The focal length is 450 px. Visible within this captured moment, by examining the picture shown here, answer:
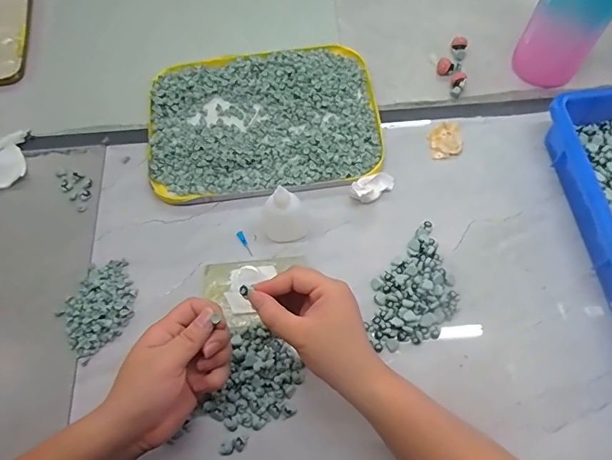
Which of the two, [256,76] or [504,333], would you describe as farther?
[256,76]

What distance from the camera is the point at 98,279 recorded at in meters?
0.485

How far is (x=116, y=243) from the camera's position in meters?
0.506

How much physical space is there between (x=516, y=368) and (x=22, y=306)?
0.502m

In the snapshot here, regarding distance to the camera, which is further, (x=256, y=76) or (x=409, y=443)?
(x=256, y=76)

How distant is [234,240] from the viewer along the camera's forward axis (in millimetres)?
503

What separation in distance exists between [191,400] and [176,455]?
0.086 m

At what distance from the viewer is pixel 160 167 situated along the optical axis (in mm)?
542

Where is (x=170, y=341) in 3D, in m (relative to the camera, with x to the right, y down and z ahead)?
(-0.107, 0.088, 0.361)

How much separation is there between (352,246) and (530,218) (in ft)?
0.663

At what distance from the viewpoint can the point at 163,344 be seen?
356mm

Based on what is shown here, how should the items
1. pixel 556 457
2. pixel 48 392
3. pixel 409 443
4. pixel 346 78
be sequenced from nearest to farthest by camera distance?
pixel 409 443
pixel 556 457
pixel 48 392
pixel 346 78

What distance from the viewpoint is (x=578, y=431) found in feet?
1.333

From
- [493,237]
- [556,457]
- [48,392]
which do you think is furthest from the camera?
[493,237]

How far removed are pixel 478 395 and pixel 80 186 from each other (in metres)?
0.492

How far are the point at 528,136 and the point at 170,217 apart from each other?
0.434 meters

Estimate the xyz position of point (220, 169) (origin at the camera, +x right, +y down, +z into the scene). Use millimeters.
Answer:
(-99, -70, 530)

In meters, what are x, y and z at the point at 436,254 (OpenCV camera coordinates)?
(0.138, 0.026, 0.481)

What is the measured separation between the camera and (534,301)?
18.22 inches

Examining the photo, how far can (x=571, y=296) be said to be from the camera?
1.519 feet

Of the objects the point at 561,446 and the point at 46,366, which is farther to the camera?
the point at 46,366

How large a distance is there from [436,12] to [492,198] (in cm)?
29.9

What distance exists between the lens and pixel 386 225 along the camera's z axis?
50.8cm
